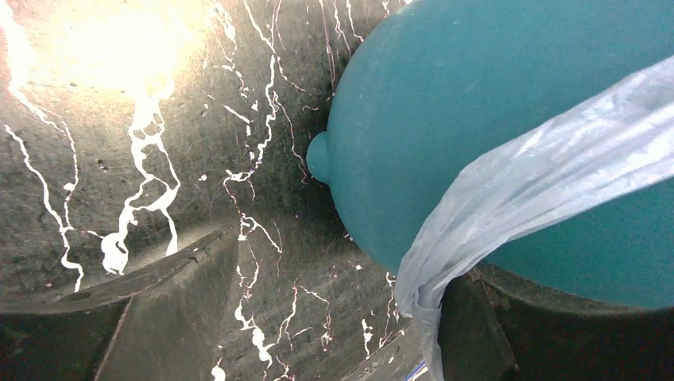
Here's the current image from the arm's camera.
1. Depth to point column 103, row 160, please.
Point column 103, row 160 sits about 6.3 in away.
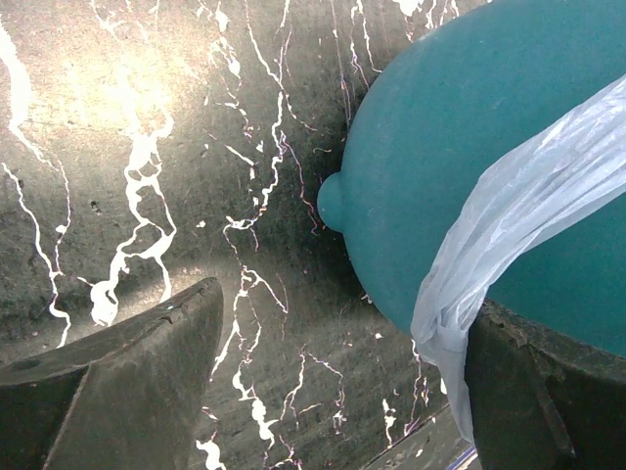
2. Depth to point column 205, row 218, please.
Point column 205, row 218 sits about 8.7 in away.
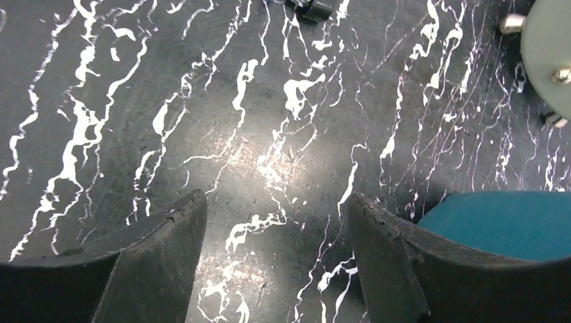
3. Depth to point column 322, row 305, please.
Point column 322, row 305 sits about 12.2 in away.
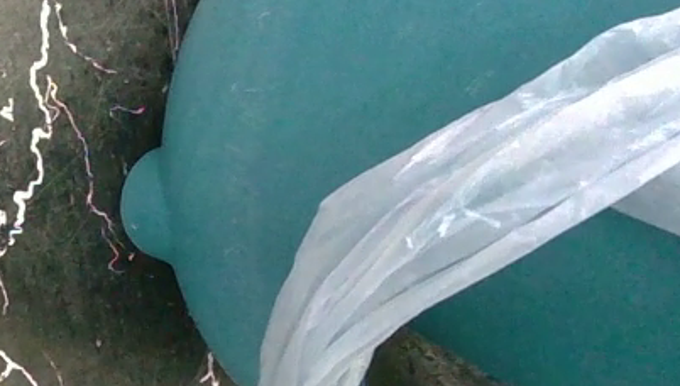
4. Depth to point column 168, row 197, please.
Point column 168, row 197 sits about 7.7 in away.
